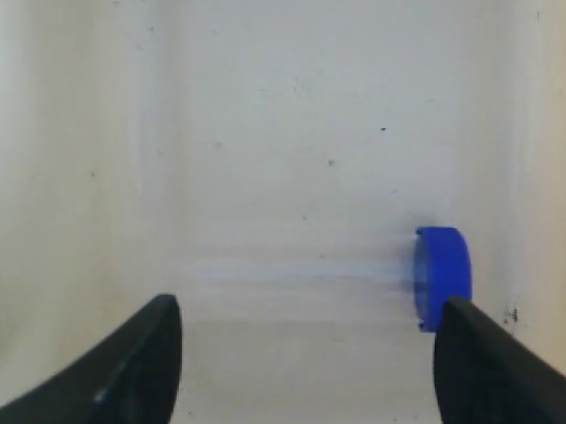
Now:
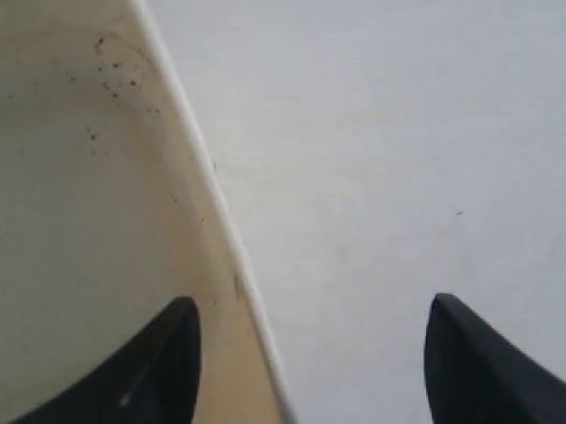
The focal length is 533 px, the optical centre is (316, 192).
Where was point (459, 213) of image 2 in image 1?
out of view
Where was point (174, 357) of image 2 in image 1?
on the gripper
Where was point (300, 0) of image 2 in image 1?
out of view
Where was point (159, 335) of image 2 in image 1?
on the gripper
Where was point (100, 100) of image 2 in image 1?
out of view
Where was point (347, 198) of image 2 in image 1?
out of view
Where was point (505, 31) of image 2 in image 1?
out of view
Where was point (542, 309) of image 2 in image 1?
out of view
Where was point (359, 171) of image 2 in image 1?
out of view
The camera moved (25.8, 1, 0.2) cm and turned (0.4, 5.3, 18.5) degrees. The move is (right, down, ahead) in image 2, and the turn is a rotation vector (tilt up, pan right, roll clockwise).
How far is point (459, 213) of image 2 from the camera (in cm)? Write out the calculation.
In image 1: out of view, so can't triangulate
Depth ≈ 22.6 cm
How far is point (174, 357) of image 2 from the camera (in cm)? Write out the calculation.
In image 1: it moves with the camera, so can't triangulate
Depth ≈ 9.4 cm
